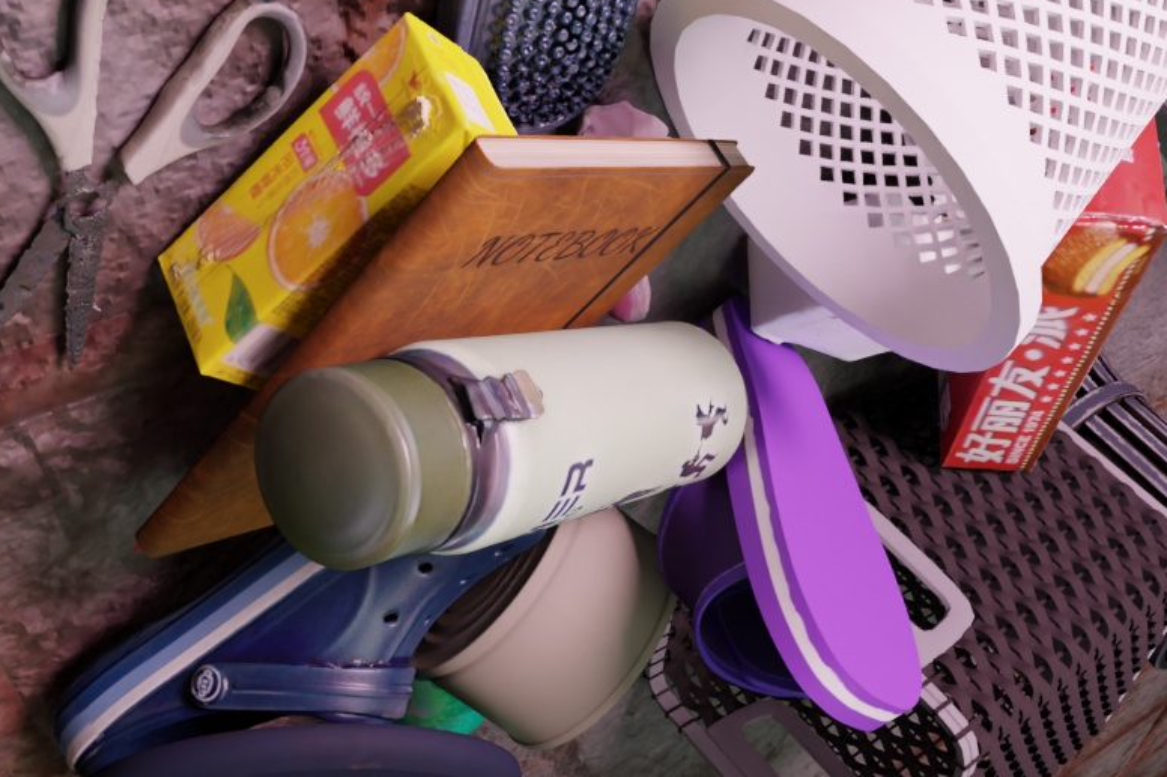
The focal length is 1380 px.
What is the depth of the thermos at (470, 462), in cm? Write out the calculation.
Edge pixels: (259, 493), (739, 369)
Physical size across the line of sight ≈ 19.0 cm
Apparent size = sqrt((739 - 259)^2 + (493 - 369)^2) = 496 px
Depth = focal length * physical size / apparent size = 1380 * 19.0 / 496 = 52.9 cm
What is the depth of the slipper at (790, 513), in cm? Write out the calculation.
Edge pixels: (713, 313), (880, 727)
Physical size across the line of sight ≈ 21.7 cm
Apparent size = sqrt((880 - 713)^2 + (727 - 313)^2) = 446 px
Depth = focal length * physical size / apparent size = 1380 * 21.7 / 446 = 67.1 cm
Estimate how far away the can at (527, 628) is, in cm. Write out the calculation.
Edge pixels: (476, 711), (652, 535)
Physical size across the line of sight ≈ 12.5 cm
Apparent size = sqrt((652 - 476)^2 + (711 - 535)^2) = 249 px
Depth = focal length * physical size / apparent size = 1380 * 12.5 / 249 = 69.3 cm
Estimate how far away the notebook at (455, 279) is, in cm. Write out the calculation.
Edge pixels: (138, 545), (748, 166)
Physical size across the line of sight ≈ 28.6 cm
Apparent size = sqrt((748 - 138)^2 + (545 - 166)^2) = 718 px
Depth = focal length * physical size / apparent size = 1380 * 28.6 / 718 = 55.0 cm
